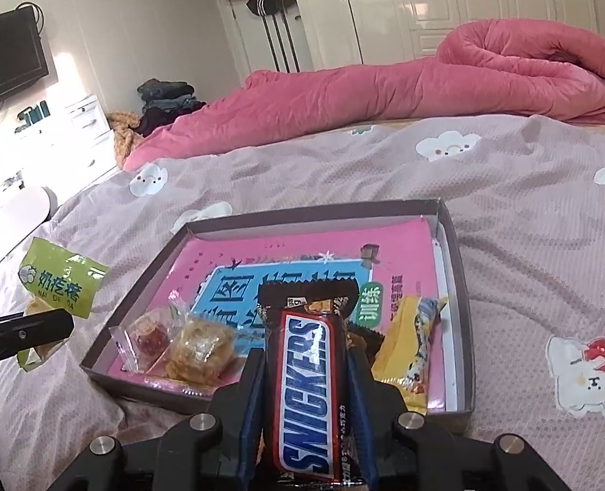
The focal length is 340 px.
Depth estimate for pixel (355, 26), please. About 214.2 cm from the camera.
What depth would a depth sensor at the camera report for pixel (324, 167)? Maybe 46.8 cm.
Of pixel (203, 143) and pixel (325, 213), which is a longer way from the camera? Pixel (203, 143), I'd say.
